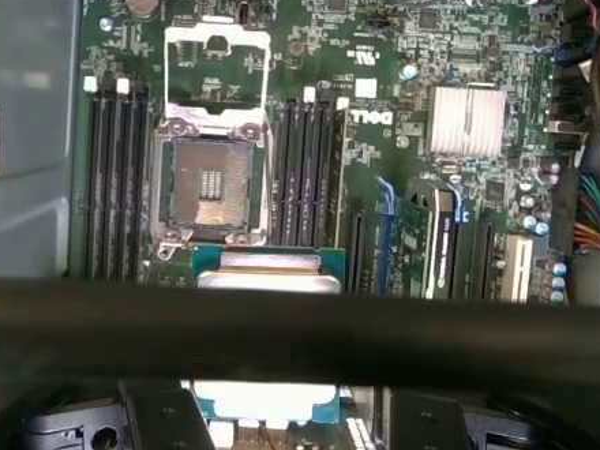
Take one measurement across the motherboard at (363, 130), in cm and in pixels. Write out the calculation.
Physical size: about 31.6 cm
Edge pixels: (77, 117), (573, 141)
Apparent size = sqrt((573 - 77)^2 + (141 - 117)^2) = 497 px
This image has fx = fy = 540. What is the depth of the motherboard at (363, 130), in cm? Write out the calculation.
Depth = focal length * physical size / apparent size = 540 * 31.6 / 497 = 34.3 cm
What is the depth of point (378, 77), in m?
0.344
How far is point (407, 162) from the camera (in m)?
0.346
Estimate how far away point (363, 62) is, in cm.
34.4
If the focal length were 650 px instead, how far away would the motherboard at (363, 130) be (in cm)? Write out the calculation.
Depth = focal length * physical size / apparent size = 650 * 31.6 / 497 = 41.3 cm
